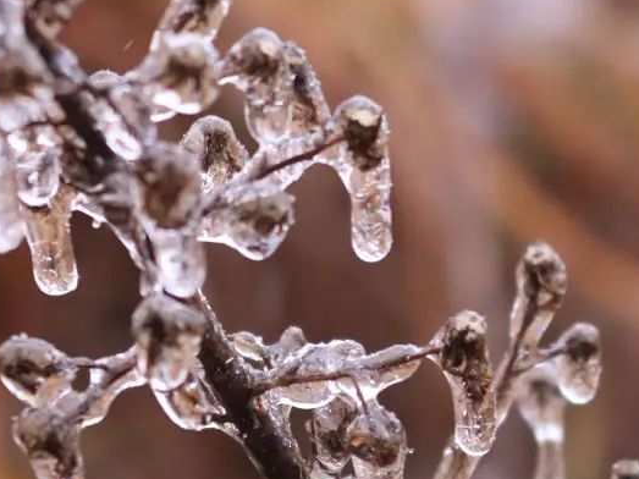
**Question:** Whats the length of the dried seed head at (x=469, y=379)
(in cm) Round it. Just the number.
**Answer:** 1

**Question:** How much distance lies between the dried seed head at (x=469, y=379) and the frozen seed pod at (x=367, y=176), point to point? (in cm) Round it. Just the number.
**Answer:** 2

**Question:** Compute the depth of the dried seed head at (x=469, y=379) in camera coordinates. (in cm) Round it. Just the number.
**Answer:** 23

